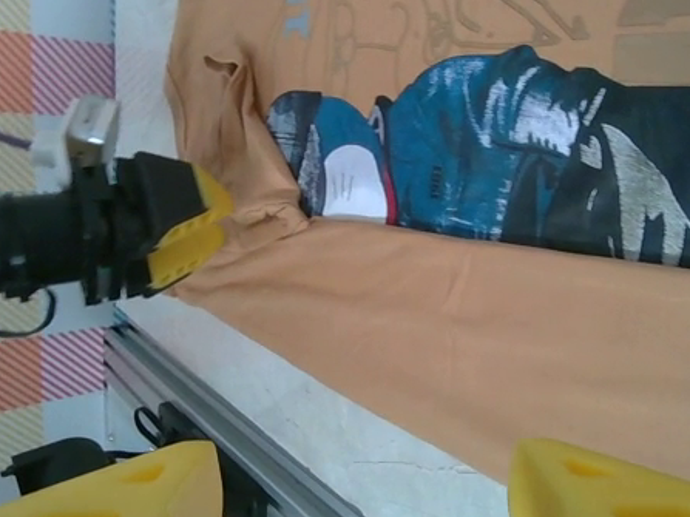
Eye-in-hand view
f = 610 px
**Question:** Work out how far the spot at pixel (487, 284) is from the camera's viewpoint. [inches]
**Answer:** 10.6 inches

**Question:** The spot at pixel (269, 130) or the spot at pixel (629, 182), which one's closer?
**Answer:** the spot at pixel (629, 182)

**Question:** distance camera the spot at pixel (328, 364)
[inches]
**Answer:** 14.9 inches

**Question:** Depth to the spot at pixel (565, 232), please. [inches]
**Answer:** 9.2 inches

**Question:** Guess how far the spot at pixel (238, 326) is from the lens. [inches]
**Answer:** 18.6 inches

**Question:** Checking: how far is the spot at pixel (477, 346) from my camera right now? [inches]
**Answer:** 11.0 inches

